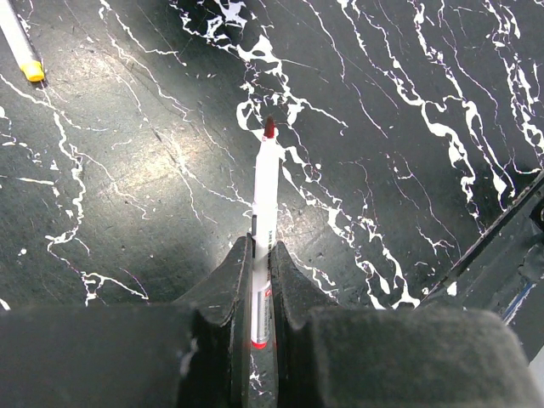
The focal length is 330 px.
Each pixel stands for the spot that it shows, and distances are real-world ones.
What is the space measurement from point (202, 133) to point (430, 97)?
0.687 ft

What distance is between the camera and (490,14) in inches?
13.09

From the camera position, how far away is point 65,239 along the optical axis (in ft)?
0.642

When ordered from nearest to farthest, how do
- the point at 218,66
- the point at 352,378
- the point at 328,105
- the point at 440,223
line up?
the point at 352,378 → the point at 218,66 → the point at 328,105 → the point at 440,223

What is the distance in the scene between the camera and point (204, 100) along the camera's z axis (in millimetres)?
230

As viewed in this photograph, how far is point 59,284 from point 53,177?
63 millimetres

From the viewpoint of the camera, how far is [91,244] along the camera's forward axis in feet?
0.656

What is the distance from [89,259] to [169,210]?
5.5 cm

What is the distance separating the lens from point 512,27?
0.342 metres

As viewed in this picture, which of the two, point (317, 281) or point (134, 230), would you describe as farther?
point (317, 281)

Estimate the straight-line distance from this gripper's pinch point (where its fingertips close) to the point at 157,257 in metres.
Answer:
0.093

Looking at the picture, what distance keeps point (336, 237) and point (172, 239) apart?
121 mm

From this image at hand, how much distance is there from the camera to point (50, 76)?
0.199m

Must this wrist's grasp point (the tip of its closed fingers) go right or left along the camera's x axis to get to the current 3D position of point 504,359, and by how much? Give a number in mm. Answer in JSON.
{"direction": "right", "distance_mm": 24}

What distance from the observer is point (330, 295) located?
25.0 centimetres

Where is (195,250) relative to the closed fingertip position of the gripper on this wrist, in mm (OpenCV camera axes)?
(-45, 10, 71)

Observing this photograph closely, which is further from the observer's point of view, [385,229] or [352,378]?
[385,229]

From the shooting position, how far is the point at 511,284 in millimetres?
316

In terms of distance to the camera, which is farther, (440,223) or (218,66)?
(440,223)

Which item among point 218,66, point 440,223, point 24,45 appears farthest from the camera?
point 440,223

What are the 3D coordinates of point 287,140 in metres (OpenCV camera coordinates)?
(0.016, -0.049, 0.248)

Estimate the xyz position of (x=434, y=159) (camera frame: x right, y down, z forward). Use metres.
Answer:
(0.150, -0.041, 0.294)

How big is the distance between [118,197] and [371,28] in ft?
0.802

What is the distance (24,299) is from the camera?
18.6cm

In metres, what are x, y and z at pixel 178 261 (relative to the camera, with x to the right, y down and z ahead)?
(-0.056, 0.036, 0.216)

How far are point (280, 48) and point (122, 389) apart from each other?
0.858ft

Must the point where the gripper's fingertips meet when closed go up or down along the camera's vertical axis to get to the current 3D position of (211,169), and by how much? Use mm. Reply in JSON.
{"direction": "up", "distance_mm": 44}
